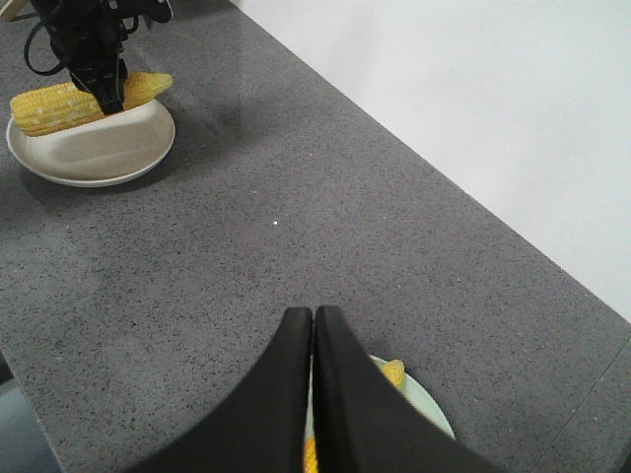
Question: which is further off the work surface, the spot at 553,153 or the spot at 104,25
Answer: The spot at 104,25.

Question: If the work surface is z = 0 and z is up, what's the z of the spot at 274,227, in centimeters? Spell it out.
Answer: Zero centimetres.

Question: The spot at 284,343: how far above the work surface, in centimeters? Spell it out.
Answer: Thirty-eight centimetres.

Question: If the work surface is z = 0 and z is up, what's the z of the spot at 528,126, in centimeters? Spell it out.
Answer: Fourteen centimetres.

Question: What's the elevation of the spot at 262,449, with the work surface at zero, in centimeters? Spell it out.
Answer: Forty centimetres.

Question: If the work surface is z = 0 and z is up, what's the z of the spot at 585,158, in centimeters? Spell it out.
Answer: Fifteen centimetres.

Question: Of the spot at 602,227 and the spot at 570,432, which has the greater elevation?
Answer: The spot at 602,227.

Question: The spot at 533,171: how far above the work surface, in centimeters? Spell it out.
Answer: Nine centimetres.

